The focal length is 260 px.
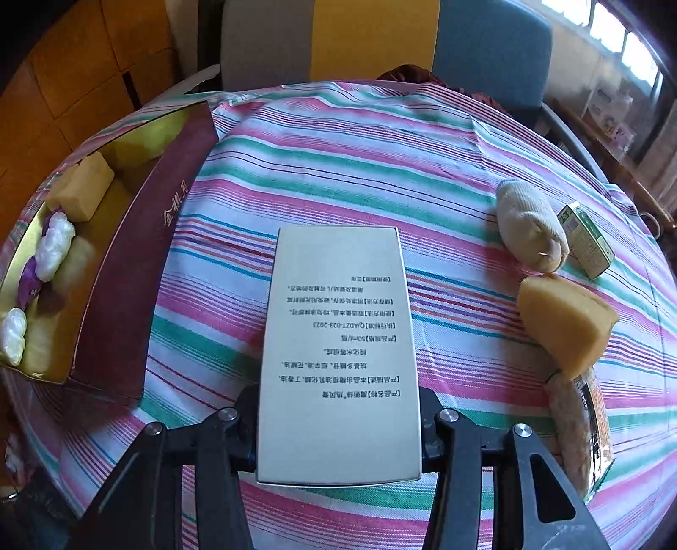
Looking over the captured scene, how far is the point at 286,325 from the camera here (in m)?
0.08

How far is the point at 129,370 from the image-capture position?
10.2 centimetres

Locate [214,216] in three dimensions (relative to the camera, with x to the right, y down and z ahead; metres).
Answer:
(-0.089, -0.058, 0.168)

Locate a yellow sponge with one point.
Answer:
[562,322]

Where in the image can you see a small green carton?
[586,239]

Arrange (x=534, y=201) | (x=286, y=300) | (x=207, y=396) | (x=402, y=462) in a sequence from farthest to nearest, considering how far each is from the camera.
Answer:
(x=534, y=201) → (x=207, y=396) → (x=286, y=300) → (x=402, y=462)

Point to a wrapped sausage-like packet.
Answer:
(579, 427)

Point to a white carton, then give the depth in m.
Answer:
(338, 330), 0.084 m

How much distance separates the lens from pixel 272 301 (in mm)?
88

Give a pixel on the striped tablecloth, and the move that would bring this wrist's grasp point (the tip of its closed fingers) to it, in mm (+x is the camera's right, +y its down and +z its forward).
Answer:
[338,169], offset (0, -143, 71)

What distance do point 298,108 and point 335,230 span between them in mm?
250

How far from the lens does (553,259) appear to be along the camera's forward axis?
12.8 centimetres

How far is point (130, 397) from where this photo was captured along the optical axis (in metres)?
0.10

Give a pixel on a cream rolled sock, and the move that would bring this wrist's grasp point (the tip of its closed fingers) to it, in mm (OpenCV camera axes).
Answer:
(531, 226), offset (127, -83, 3)

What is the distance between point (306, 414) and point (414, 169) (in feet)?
0.70

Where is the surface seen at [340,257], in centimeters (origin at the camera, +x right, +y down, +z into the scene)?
(0.1, -1.5, 9.7)

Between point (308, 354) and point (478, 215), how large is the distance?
18.1 cm

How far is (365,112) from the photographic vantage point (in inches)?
9.98

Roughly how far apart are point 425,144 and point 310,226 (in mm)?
204

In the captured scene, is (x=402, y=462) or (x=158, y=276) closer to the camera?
(x=402, y=462)

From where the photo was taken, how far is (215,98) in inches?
11.83

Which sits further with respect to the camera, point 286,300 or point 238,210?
point 238,210

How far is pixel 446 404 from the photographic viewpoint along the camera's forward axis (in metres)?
0.12
